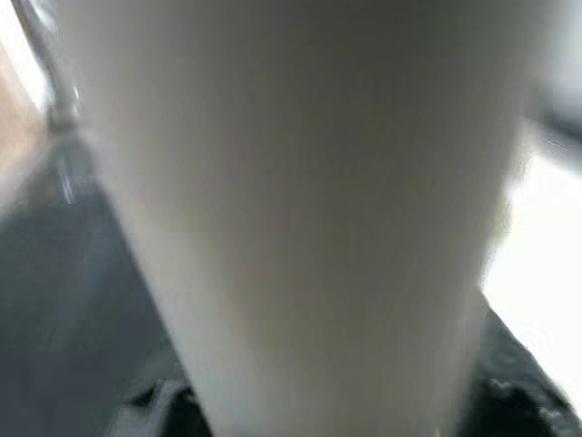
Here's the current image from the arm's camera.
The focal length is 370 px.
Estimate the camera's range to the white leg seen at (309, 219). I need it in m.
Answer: 0.042
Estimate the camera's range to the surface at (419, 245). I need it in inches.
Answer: 1.7
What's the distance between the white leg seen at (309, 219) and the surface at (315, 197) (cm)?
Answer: 0.3
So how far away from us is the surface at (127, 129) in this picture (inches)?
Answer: 1.7
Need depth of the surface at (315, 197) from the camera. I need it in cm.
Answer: 4.1
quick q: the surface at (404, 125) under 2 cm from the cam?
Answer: No.
